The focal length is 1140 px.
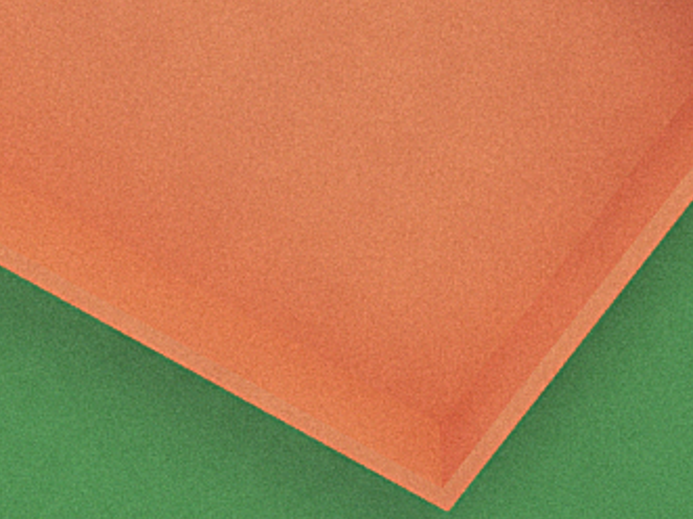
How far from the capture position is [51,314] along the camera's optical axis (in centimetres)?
29.1

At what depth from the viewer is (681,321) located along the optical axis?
0.928ft

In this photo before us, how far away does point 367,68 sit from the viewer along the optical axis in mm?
260

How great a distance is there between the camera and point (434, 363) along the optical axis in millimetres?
287

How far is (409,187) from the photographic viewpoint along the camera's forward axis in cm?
27.0

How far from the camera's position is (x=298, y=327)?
0.285 m

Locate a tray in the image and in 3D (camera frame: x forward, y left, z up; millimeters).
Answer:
[289, 59], at (261, 13, 45)

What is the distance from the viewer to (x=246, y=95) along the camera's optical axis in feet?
0.867

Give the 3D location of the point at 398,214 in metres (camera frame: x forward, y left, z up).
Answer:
(0.273, -0.013, 0.011)

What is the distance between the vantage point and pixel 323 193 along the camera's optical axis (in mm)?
272
